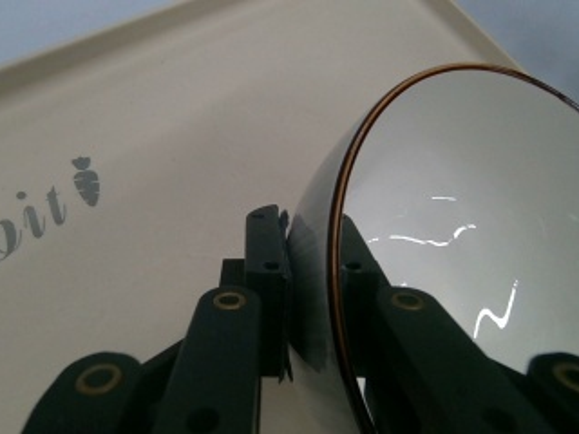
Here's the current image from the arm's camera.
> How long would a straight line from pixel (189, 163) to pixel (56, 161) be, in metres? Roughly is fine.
Close to 0.05 m.
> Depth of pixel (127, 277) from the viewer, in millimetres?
131 mm.
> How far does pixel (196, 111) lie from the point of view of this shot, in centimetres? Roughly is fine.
Around 17 cm.
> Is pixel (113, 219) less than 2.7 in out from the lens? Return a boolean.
false
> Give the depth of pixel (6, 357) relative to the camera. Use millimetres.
Maybe 108 mm.
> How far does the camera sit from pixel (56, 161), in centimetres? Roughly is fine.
Looks like 14 cm.
